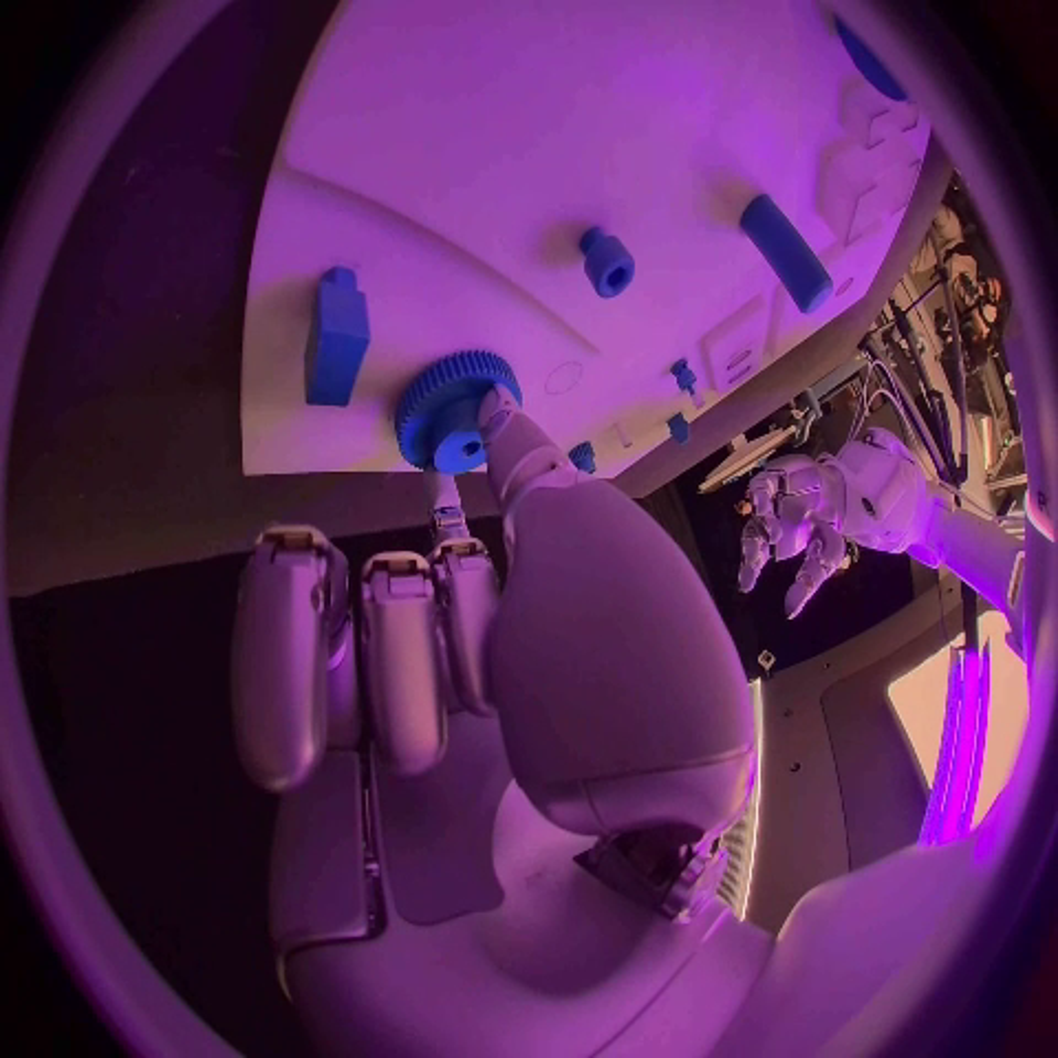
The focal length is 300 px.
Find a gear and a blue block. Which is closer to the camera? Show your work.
Gear: at (457, 408), depth: about 11.6 cm
Blue block: at (336, 333), depth: about 5.4 cm
Compare the depths: 5.4 < 11.6
Closer: blue block
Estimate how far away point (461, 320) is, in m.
0.095
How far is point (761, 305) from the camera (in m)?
0.136
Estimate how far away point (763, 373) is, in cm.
26.6
